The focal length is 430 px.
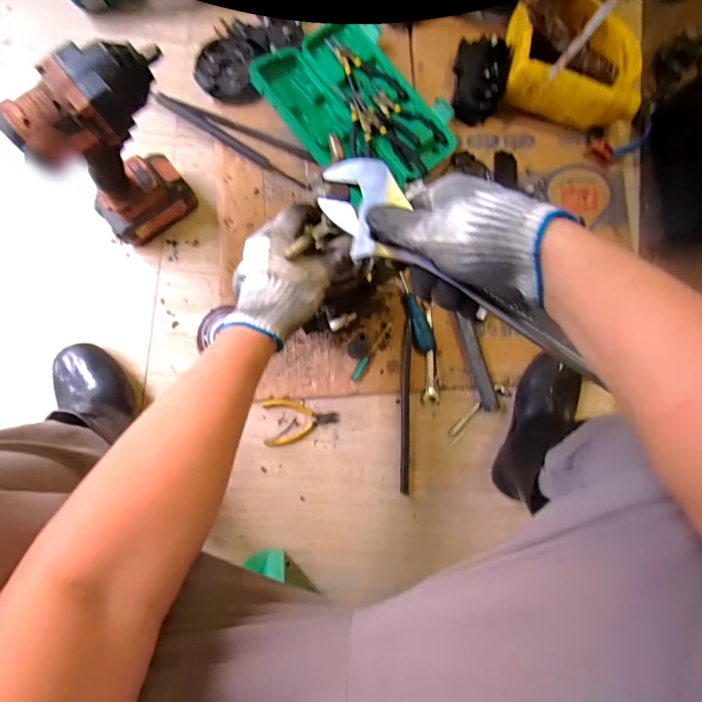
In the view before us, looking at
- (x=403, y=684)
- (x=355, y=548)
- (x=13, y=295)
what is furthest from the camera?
(x=13, y=295)

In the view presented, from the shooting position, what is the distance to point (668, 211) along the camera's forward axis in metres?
0.761

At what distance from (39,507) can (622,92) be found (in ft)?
2.880

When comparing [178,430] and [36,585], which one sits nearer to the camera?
[36,585]

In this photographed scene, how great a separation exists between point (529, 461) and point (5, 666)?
600 millimetres

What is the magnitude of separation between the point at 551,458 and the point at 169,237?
636 mm

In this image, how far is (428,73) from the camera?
72.9cm

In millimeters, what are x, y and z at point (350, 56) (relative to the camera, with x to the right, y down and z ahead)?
(-2, -480, 709)

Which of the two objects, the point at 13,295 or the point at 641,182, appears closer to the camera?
the point at 641,182

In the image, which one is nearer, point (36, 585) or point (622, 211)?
point (36, 585)

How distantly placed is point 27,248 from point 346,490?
1.083 meters

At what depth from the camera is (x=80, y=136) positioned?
1.454 ft

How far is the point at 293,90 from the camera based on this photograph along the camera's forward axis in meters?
0.694

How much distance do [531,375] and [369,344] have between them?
26.2 centimetres

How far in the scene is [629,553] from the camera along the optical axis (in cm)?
28.6

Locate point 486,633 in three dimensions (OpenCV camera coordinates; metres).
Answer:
(0.096, 0.201, 0.309)

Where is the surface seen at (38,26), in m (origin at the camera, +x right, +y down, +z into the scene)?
(-0.510, -0.530, 0.710)

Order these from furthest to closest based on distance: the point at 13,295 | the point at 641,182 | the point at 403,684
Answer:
the point at 13,295, the point at 641,182, the point at 403,684

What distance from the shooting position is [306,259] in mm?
377

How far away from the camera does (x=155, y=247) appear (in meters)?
0.692

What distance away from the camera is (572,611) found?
30.2cm

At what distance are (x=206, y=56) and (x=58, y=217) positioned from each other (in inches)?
28.91

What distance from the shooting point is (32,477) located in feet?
1.181
